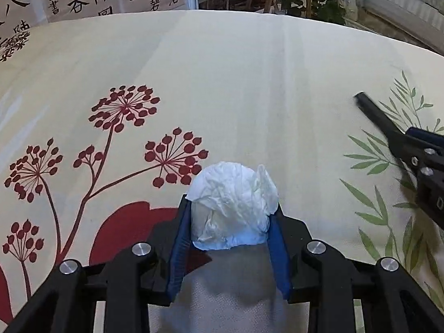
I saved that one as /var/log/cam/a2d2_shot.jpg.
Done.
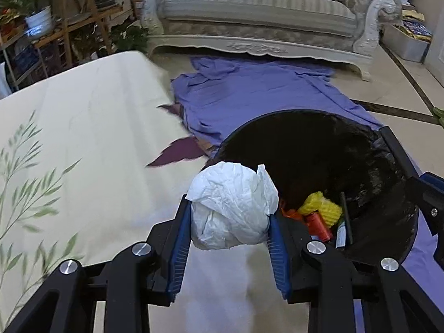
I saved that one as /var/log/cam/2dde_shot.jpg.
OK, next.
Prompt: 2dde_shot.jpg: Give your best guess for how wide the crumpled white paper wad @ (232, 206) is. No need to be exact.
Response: 38 mm

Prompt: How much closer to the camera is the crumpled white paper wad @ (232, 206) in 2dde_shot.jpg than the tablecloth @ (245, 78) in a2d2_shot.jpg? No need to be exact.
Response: 105 mm

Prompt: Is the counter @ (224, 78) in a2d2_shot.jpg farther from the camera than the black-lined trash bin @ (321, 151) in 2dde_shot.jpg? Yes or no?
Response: no

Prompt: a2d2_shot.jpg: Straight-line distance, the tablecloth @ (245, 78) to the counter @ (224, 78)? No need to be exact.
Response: 17 mm

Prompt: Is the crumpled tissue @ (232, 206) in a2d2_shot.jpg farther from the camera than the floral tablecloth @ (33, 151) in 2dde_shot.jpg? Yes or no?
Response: no

